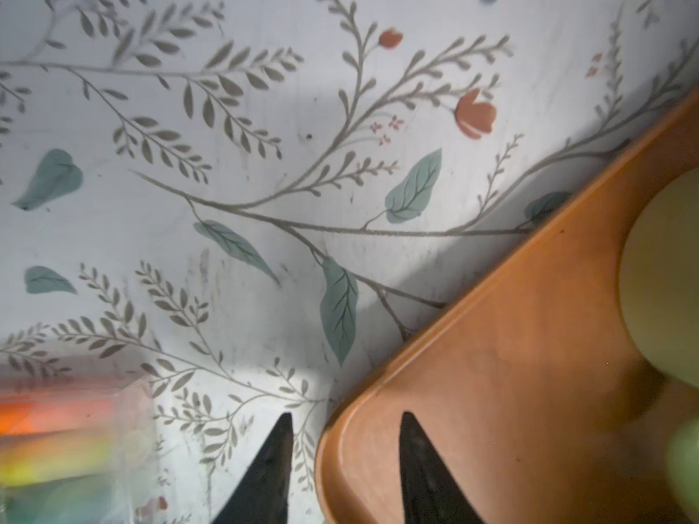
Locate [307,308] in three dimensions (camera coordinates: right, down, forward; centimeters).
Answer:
(-1.7, 1.8, 11.9)

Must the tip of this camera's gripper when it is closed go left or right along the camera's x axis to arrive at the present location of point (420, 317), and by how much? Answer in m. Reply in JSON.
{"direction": "right", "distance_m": 0.031}

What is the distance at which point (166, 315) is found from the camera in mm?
121

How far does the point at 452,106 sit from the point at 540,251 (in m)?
0.062

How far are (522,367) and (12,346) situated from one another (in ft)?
0.696

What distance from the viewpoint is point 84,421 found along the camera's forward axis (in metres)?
0.109

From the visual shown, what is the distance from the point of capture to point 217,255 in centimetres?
11.9

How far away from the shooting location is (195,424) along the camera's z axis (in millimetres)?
123

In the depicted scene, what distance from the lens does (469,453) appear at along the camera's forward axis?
120 millimetres

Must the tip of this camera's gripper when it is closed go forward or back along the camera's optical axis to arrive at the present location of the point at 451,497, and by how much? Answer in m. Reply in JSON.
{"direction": "back", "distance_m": 0.031}

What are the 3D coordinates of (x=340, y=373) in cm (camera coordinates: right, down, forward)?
(-0.4, 4.3, 12.0)

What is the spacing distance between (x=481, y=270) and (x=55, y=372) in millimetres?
182

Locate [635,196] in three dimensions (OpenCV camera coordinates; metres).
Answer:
(0.107, -0.023, 0.112)

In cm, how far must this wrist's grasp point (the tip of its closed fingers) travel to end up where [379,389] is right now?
2.8

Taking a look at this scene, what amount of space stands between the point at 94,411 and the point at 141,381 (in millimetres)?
16

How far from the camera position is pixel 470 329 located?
0.380ft

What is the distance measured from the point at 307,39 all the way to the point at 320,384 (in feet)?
0.421

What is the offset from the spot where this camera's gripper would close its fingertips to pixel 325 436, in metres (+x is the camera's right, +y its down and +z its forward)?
(-0.007, 0.009, 0.015)

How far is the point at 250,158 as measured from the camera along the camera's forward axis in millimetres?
117

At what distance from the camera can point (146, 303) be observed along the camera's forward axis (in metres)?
0.121

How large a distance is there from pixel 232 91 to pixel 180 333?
0.095 metres

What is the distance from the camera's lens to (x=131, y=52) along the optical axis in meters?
0.117
